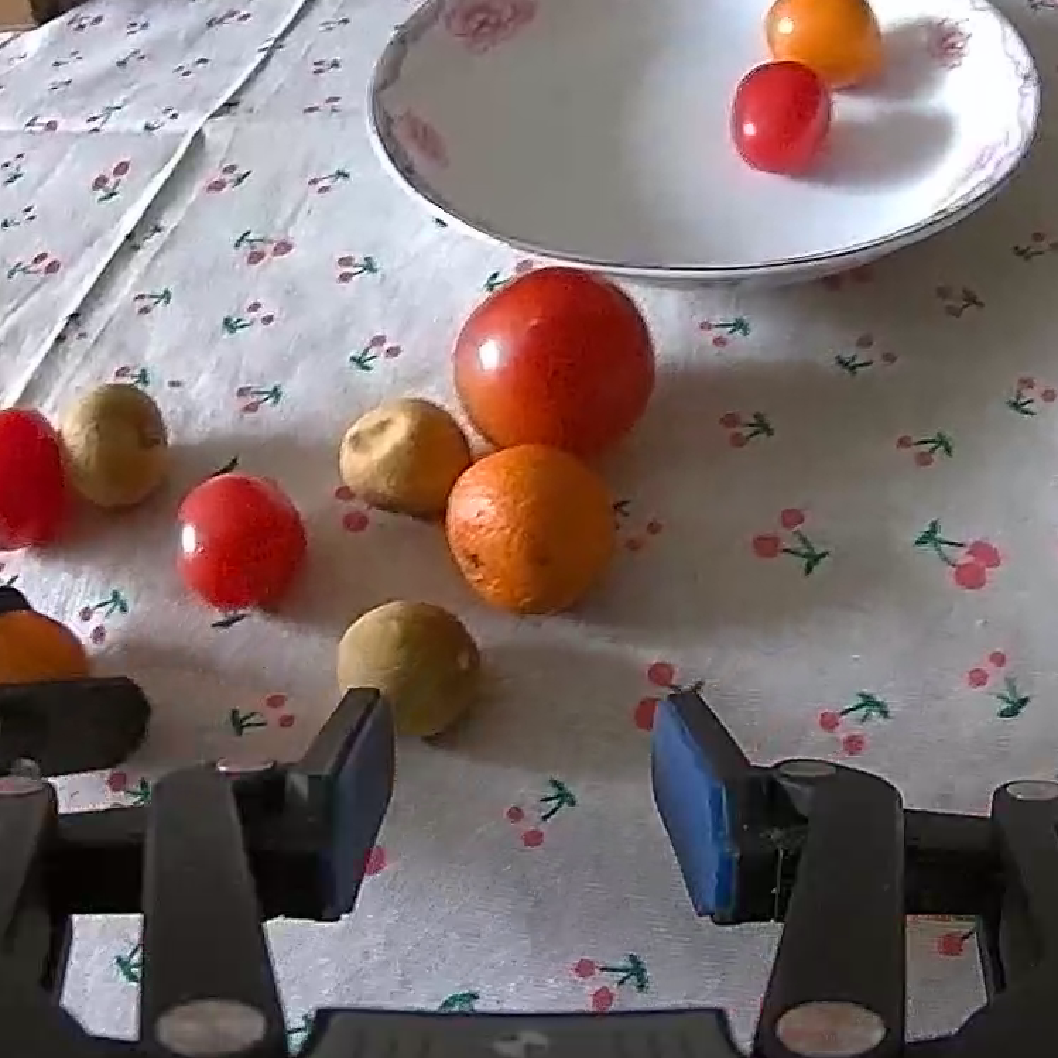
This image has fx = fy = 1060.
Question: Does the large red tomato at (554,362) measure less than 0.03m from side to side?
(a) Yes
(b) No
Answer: b

